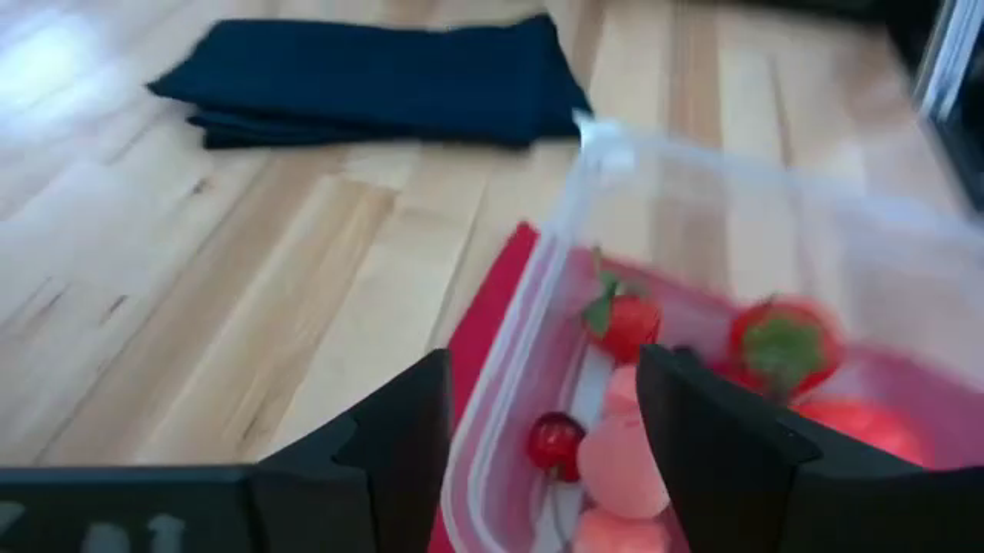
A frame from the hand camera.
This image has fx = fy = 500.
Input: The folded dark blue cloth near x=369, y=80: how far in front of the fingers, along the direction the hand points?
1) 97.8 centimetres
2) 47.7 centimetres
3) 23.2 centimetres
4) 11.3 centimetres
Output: 3)
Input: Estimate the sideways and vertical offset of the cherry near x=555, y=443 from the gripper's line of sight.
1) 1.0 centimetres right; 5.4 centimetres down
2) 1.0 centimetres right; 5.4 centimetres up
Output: 1)
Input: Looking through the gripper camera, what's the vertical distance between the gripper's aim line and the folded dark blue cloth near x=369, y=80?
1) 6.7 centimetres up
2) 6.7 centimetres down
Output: 1)
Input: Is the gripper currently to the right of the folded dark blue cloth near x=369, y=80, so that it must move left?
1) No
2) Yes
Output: 2)
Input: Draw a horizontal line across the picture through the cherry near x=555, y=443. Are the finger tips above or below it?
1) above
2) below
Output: 1)
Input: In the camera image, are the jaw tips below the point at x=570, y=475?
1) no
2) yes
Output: 1)
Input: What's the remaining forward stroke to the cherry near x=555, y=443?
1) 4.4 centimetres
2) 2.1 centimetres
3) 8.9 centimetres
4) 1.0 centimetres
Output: 1)
